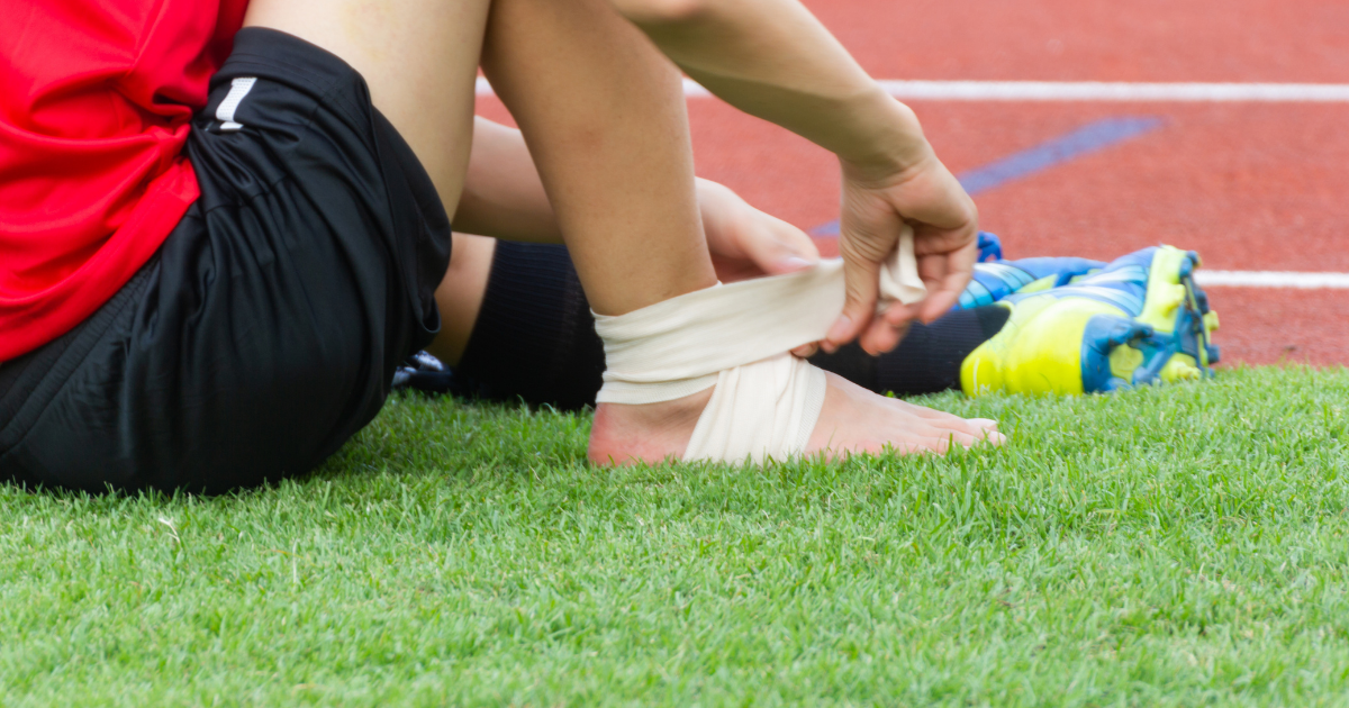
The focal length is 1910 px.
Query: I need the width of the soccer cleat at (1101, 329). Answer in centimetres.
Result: 9.6 centimetres
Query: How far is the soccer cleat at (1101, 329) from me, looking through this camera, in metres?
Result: 1.270 metres
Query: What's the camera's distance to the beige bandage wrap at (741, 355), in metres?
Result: 1.126 metres
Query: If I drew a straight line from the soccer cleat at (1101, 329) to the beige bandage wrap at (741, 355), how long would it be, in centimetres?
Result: 28.4 centimetres
